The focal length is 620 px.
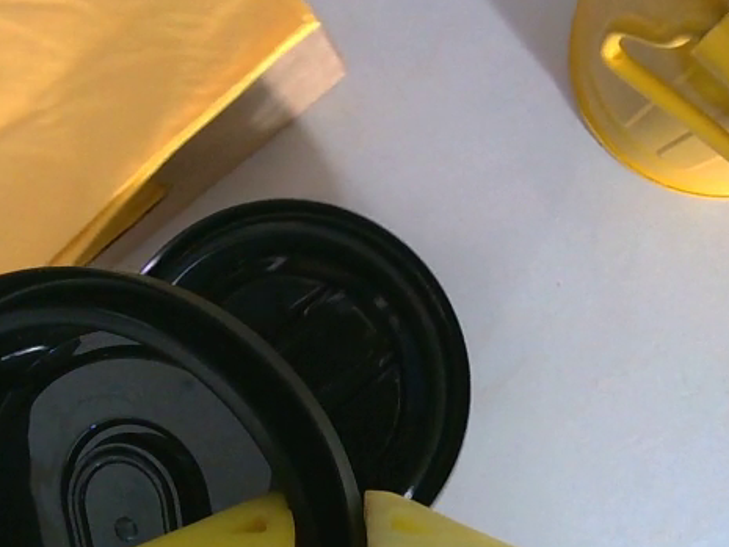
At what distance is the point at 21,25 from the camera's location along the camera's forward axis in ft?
0.548

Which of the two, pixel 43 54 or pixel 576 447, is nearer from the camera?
pixel 43 54

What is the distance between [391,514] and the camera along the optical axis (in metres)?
0.082

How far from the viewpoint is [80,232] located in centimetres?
16.5

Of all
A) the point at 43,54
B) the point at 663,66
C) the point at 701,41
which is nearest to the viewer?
the point at 701,41

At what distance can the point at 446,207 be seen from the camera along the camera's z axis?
203 mm

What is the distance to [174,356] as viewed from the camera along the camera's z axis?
8.2 centimetres

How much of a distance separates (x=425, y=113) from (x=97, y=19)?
0.332 feet

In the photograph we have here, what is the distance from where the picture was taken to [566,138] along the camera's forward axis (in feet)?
0.650

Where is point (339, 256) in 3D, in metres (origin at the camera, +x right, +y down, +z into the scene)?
(-0.006, -0.004, 0.136)

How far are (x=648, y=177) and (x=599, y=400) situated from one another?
0.070 m

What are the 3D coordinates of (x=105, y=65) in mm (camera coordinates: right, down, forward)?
(-68, -55, 160)

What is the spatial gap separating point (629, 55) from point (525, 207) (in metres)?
0.072

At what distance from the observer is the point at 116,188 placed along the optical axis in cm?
16.1

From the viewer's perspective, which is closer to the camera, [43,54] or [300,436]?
[300,436]

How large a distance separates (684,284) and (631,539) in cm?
8.1

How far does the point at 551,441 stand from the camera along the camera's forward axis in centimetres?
19.7
